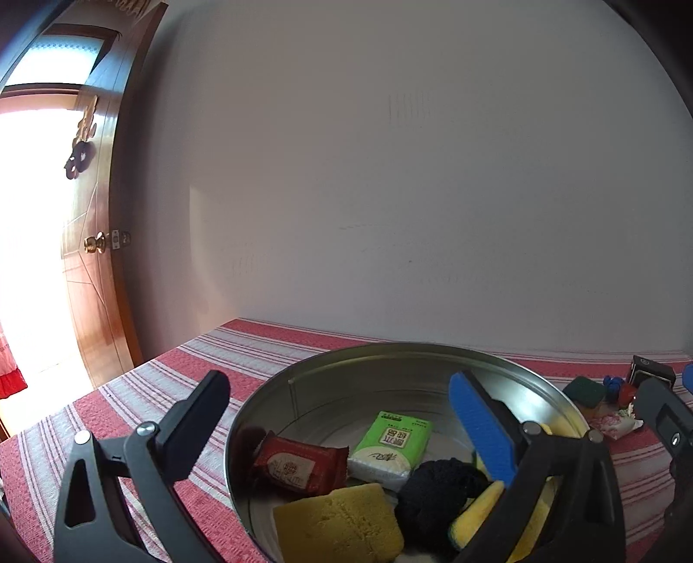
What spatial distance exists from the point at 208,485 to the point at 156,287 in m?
0.692

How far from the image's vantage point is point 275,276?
49.9 centimetres

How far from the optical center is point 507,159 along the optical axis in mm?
309

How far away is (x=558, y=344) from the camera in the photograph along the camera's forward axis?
345mm

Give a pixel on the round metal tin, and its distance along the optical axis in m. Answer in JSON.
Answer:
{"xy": [390, 353], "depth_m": 0.275}

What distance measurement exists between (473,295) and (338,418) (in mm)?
283

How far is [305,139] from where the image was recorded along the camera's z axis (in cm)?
41.0

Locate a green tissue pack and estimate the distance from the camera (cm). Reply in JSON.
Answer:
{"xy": [392, 442], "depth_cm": 17.6}

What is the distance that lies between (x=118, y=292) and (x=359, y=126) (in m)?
0.725

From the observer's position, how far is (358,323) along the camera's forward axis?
0.466 meters

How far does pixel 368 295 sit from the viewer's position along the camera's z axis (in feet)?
1.462

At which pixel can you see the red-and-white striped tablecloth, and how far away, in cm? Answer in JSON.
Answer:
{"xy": [130, 407], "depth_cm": 22.2}

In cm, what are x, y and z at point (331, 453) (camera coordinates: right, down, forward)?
(-0.6, 11.9, 17.5)

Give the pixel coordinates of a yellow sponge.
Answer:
(338, 526)

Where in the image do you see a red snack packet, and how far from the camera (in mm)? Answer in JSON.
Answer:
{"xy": [295, 464], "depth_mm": 158}

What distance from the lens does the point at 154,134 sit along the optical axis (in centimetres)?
53.4

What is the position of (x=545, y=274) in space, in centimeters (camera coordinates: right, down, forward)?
(33.2, -3.4, 33.2)

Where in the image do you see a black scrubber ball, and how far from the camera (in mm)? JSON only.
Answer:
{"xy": [438, 487], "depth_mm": 123}

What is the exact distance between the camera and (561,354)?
332 mm

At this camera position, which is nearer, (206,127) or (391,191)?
(391,191)

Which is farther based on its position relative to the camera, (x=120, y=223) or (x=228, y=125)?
(x=120, y=223)

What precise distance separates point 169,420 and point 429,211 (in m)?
0.404

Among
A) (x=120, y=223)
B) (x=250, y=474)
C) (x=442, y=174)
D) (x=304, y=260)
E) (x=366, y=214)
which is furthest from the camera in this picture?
(x=120, y=223)
